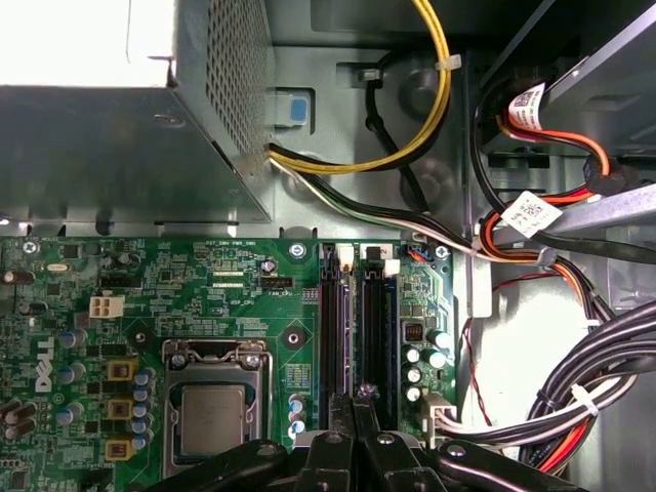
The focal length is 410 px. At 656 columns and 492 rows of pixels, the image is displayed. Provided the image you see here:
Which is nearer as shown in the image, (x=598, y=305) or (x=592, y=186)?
(x=592, y=186)

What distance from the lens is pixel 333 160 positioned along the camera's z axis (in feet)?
0.722

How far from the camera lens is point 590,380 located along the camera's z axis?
154 mm

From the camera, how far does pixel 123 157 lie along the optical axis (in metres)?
0.102

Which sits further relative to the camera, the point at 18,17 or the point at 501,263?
the point at 501,263

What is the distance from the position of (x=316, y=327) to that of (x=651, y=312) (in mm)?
137

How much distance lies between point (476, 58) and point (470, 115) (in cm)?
3.1

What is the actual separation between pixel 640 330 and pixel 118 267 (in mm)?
225

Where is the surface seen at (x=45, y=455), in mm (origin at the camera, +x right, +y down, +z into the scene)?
(-136, 98, 194)

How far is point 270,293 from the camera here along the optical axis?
0.203 meters

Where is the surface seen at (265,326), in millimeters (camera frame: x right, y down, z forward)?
(-30, 37, 202)

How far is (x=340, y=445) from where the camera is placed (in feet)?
0.334

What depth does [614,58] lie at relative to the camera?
0.123 metres

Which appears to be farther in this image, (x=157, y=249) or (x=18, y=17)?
(x=157, y=249)

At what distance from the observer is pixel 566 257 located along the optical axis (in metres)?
0.196

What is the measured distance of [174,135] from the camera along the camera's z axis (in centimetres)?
8.6

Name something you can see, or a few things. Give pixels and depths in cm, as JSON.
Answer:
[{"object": "processor socket", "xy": [209, 420], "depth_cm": 19.2}, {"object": "power supply", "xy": [103, 154], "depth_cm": 9.9}]

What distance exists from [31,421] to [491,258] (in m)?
0.234
